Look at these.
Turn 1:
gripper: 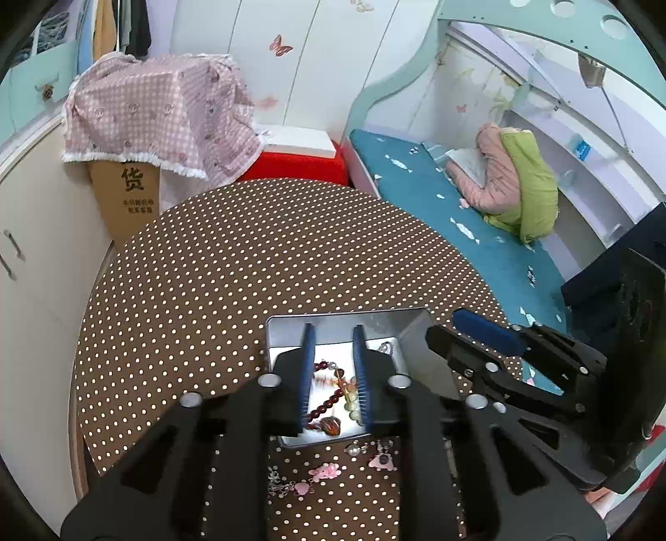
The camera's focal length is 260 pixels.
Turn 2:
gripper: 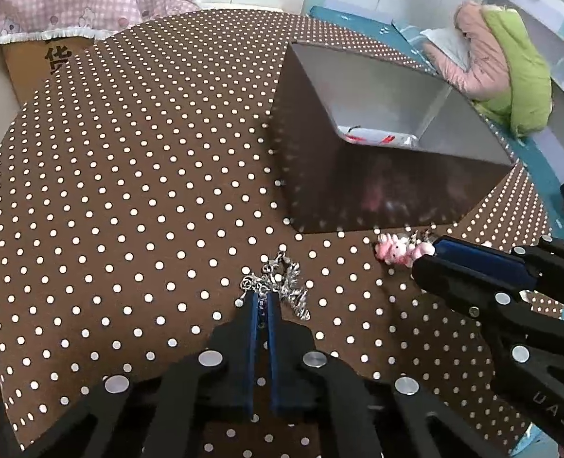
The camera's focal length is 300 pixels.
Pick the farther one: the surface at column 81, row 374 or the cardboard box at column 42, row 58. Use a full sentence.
Of the pair the surface at column 81, row 374 and the cardboard box at column 42, row 58, the one farther out is the cardboard box at column 42, row 58.
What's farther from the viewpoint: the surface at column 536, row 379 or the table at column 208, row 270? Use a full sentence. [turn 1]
Seen from the camera, of the surface at column 536, row 379 and the table at column 208, row 270 the further one is the surface at column 536, row 379.
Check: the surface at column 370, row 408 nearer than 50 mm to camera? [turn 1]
No
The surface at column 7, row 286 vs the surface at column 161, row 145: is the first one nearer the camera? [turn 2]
Yes
